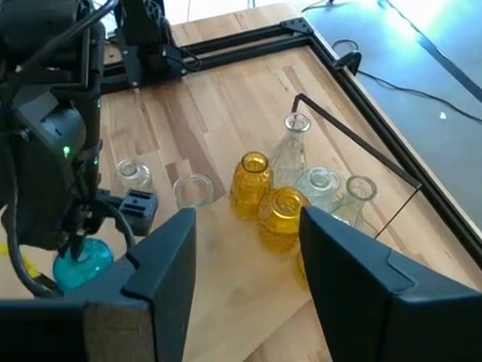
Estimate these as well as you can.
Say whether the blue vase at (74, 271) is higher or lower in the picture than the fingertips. Lower
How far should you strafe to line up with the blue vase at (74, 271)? Left: 17.2 cm
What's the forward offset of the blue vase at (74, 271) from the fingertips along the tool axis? ~24.9 cm
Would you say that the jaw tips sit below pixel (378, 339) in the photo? No
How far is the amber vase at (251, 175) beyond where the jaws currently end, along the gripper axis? ~35.2 cm
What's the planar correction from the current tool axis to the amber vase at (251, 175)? Right: 3.7 cm, down: 13.6 cm
